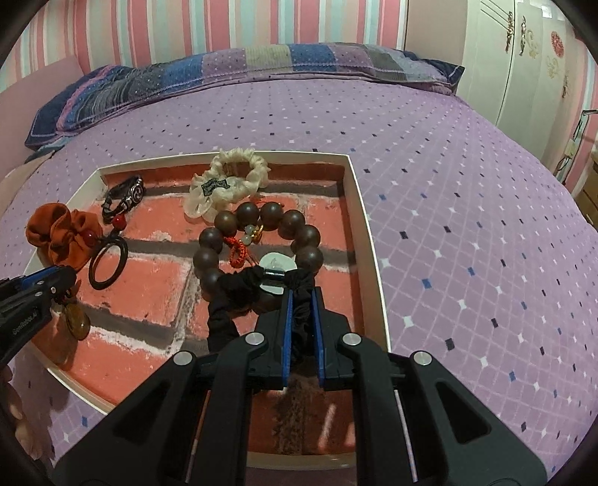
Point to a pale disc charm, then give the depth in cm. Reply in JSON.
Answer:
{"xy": [271, 263], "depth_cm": 14.3}

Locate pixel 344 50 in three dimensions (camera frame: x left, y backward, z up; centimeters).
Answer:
(-18.5, -68.4, 75.0)

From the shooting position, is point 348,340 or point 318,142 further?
point 318,142

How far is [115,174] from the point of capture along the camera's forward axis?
22.7 cm

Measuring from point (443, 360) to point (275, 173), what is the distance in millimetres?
223

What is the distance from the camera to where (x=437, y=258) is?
17.2 centimetres

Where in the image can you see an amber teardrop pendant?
(77,322)

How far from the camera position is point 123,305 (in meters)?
0.136

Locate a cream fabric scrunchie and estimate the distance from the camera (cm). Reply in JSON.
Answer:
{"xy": [228, 183], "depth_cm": 20.5}

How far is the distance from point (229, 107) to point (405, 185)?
40.8 cm

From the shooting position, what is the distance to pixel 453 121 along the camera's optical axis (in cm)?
45.4

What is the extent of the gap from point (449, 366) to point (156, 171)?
0.337 meters

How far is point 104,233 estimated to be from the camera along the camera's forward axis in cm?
18.4

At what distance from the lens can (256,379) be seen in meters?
0.062

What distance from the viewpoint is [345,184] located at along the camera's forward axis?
22.4cm

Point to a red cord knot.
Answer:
(237, 254)

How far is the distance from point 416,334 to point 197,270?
0.160 meters

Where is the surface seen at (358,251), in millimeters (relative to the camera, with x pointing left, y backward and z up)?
(-44, -163, -10)

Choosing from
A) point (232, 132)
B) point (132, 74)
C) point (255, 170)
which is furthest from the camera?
point (132, 74)

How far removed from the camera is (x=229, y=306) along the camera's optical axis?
0.422ft

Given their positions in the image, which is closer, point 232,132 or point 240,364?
point 240,364
